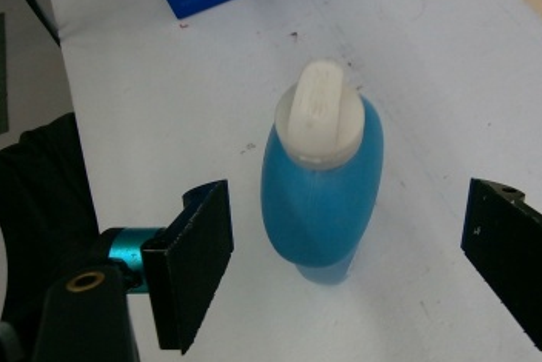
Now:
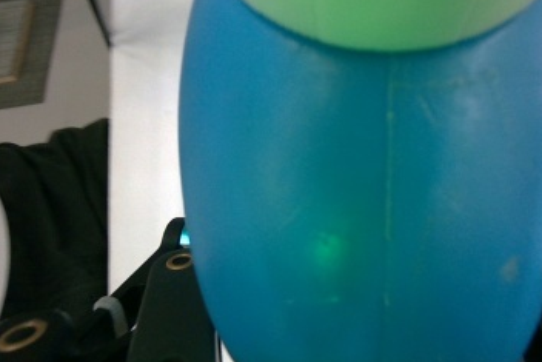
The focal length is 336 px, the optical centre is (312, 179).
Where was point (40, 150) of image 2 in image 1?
[15, 150]
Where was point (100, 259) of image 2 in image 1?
[93, 231]
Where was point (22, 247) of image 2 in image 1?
[17, 233]
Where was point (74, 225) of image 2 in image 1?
[62, 207]
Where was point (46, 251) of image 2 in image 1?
[41, 233]
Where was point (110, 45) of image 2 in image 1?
[58, 41]
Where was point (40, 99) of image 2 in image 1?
[6, 128]
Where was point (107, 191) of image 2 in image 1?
[85, 172]
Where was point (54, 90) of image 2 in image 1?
[17, 116]
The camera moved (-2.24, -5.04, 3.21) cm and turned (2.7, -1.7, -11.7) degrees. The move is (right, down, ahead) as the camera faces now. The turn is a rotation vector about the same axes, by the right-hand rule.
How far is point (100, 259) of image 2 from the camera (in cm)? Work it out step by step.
Same point in image 1: (93, 231)
Lens distortion: small
Without the rotation = (93, 231) rotated by (-2.7, 1.7, 11.7) degrees = (98, 202)
Disparity in y = 202 - 259 = -57 px
Pixels from centre = 202 - 179 = 23 px
Depth = (focal length × move down - pixels from centre × move ahead) / disparity = (336 × (-5.04) - 23 × 3.21) / (-57) = (-1693.44 - 73.83) / (-57) = -1767.27 / (-57) = 31.0 cm
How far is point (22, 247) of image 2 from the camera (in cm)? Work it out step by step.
Same point in image 1: (17, 233)
Lens distortion: small
Without the rotation = (17, 233) rotated by (-2.7, 1.7, 11.7) degrees = (27, 189)
Disparity in y = 189 - 247 = -58 px
Pixels from centre = 189 - 179 = 10 px
Depth = (focal length × move down - pixels from centre × move ahead) / disparity = (336 × (-5.04) - 10 × 3.21) / (-58) = (-1693.44 - 32.1) / (-58) = -1725.54 / (-58) = 29.8 cm
